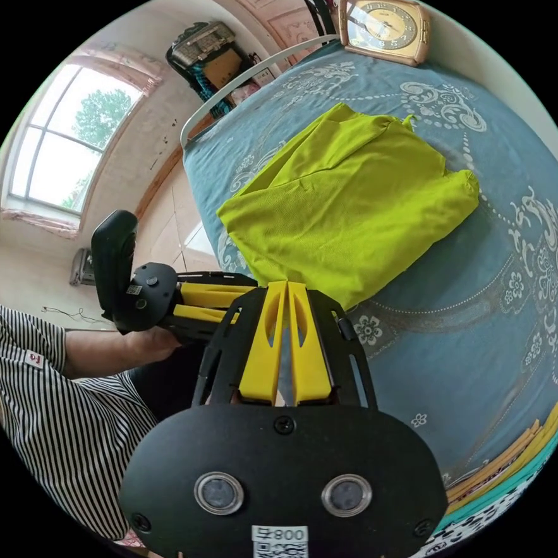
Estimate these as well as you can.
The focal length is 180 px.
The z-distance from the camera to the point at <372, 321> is 9.0 inches.
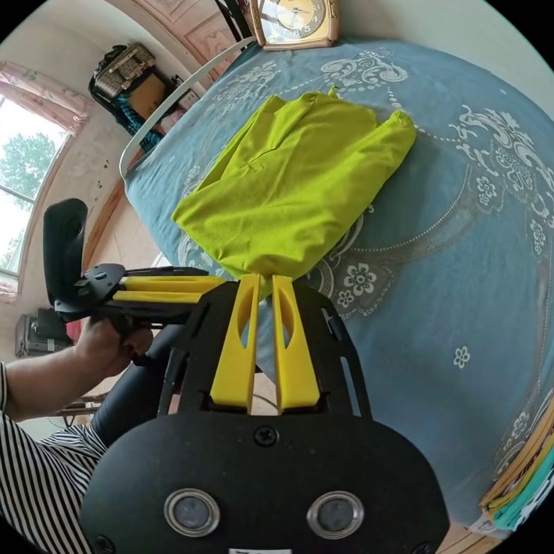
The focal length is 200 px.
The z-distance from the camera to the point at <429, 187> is 9.3 inches.
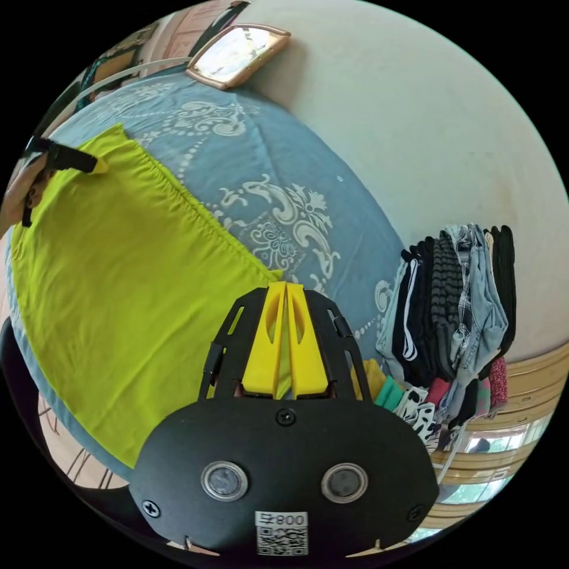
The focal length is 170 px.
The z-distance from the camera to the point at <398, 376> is 14.8 inches.
